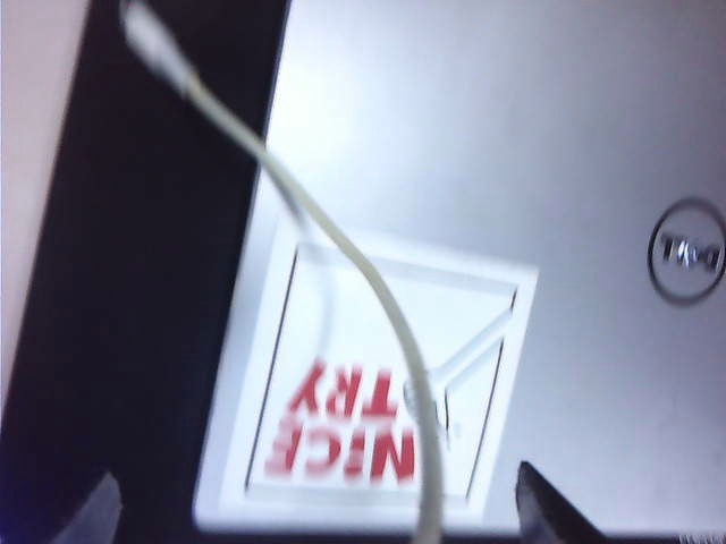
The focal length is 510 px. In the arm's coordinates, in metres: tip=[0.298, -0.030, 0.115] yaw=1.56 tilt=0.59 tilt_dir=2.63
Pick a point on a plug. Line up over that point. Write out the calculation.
Plug: at (142, 27)
Where the gripper would land: (277, 381)
Gap right in the picture ≈ -0.039 m
Gap up in the picture ≈ 0.107 m
Picture right, in the arm's axes = (cos(yaw), sin(yaw)) = (cos(1.56), sin(1.56)) = (0.011, 1.000)
Picture up, in the arm's axes = (-sin(yaw), cos(yaw)) = (-1.000, 0.011)
Move = gap right · picture right + gap up · picture up = -0.039 · (0.011, 1.000) + 0.107 · (-1.000, 0.011) = (-0.107, -0.038) m
Goal = tip + move = (0.298, -0.030) + (-0.107, -0.038) = (0.191, -0.068) m
Distance to move = √((-0.107)² + (-0.038)²) = 0.114 m
Lined up already (within 0.02 m)? 0.114 ≥ 0.02, so no
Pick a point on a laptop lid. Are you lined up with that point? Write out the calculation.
Laptop lid: at (511, 149)
Where the gripper would land: (277, 381)
Gap right in the picture ≈ 0.079 m
Gap up in the picture ≈ 0.077 m
Picture right, in the arm's axes = (cos(yaw), sin(yaw)) = (cos(1.56), sin(1.56)) = (0.011, 1.000)
Picture up, in the arm's axes = (-sin(yaw), cos(yaw)) = (-1.000, 0.011)
Move = gap right · picture right + gap up · picture up = 0.079 · (0.011, 1.000) + 0.077 · (-1.000, 0.011) = (-0.076, 0.080) m
Goal = tip + move = (0.298, -0.030) + (-0.076, 0.080) = (0.222, 0.050) m
Distance to move = √((-0.076)² + 0.080²) = 0.110 m
Lined up (within 0.02 m)? 0.110 ≥ 0.02, so no
